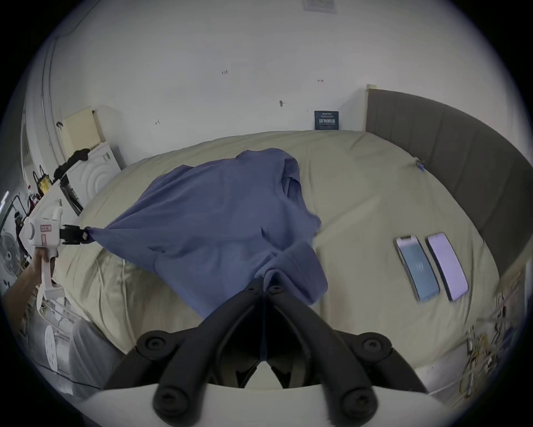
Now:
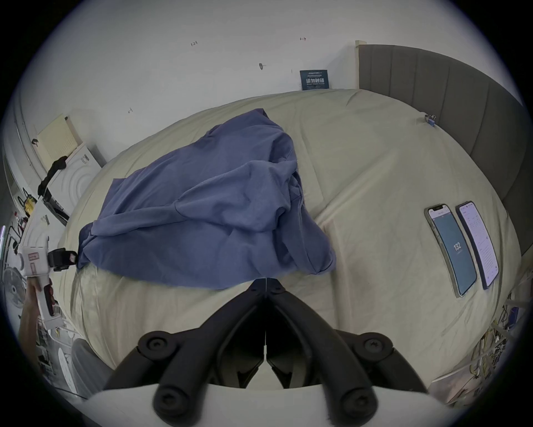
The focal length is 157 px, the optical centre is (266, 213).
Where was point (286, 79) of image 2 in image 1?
[302, 116]
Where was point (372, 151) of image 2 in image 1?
[360, 195]
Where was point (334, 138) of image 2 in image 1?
[333, 182]
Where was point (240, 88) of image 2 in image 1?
[261, 121]
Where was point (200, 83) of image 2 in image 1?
[226, 111]
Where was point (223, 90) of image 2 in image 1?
[246, 121]
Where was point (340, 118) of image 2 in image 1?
[341, 164]
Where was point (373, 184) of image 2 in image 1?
[355, 220]
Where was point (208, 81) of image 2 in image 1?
[234, 110]
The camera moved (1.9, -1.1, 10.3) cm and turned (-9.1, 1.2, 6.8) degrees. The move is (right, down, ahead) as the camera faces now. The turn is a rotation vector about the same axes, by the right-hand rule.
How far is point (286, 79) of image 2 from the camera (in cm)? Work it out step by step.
Match in image 1: (302, 116)
Lens distortion: too large to triangulate
Depth: about 72.1 cm
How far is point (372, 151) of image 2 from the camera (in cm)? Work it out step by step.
Match in image 1: (360, 195)
Lens distortion: too large to triangulate
Depth: about 24.3 cm
